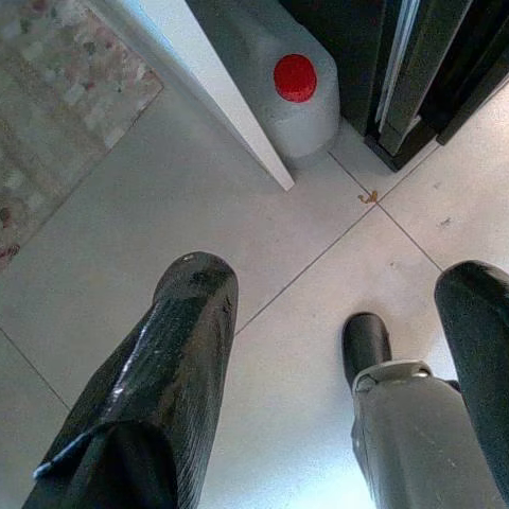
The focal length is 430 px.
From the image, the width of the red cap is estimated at 44mm.
